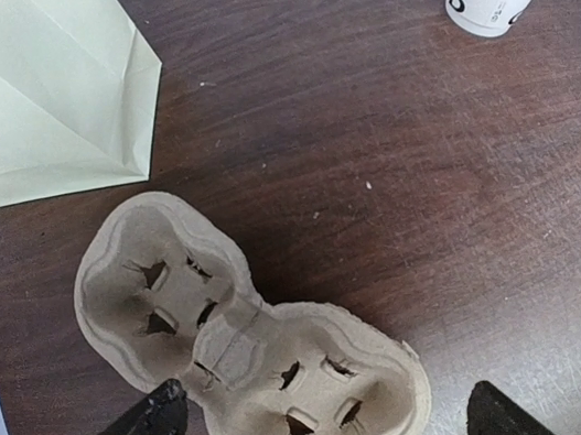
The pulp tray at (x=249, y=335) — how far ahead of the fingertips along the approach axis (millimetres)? 76 mm more.
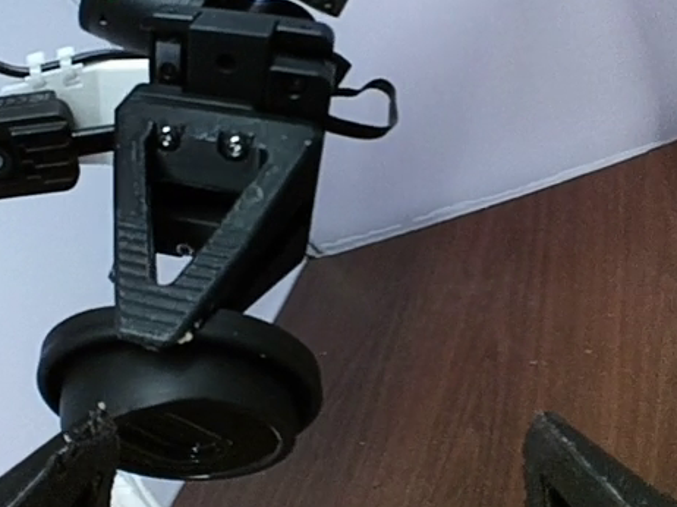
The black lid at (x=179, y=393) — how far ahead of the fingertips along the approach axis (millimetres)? 12 mm more.
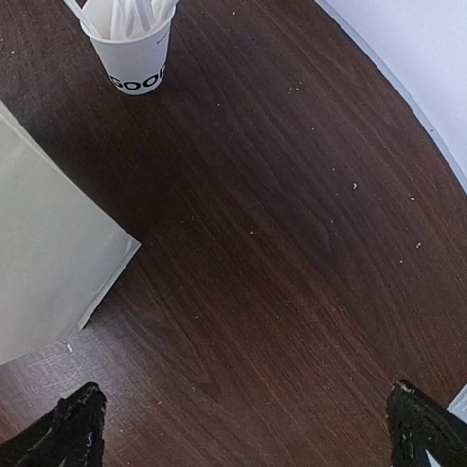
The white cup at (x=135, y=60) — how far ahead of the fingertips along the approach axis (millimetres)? 249 mm more.
